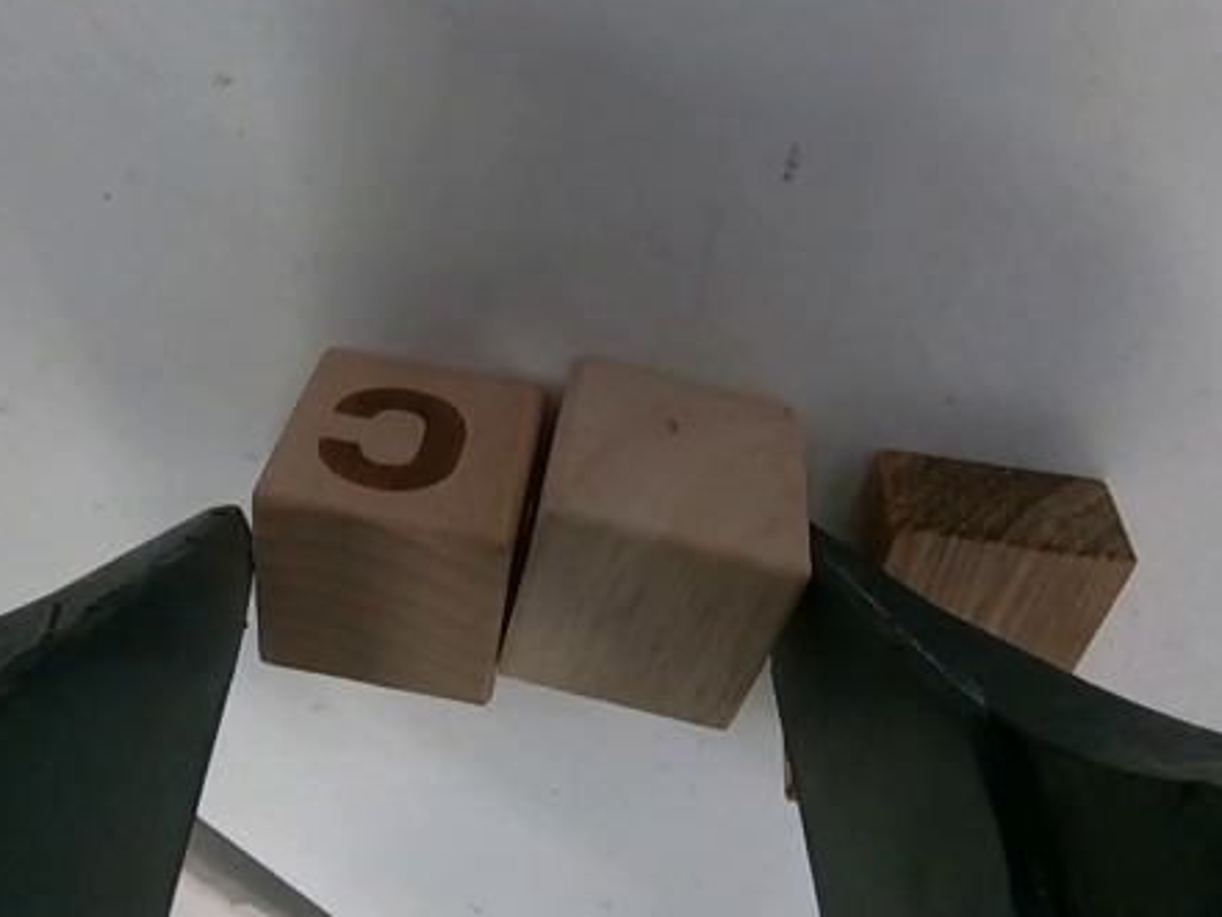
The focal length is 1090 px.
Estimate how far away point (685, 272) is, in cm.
12.9
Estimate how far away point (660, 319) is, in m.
0.133
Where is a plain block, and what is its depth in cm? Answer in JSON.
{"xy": [652, 541], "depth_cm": 11.9}
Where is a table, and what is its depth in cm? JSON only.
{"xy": [464, 20], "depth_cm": 11.5}
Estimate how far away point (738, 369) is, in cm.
13.6
